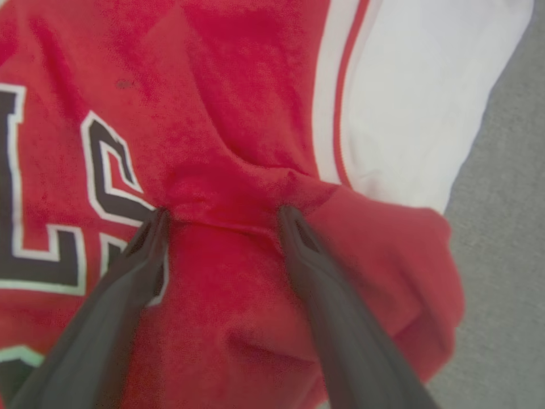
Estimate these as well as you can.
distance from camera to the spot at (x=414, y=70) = 4.7in.
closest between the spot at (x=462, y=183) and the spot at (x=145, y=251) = The spot at (x=145, y=251).
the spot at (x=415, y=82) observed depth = 4.7in.
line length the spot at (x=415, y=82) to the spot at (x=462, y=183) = 1.9in.
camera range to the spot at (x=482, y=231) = 5.2in.
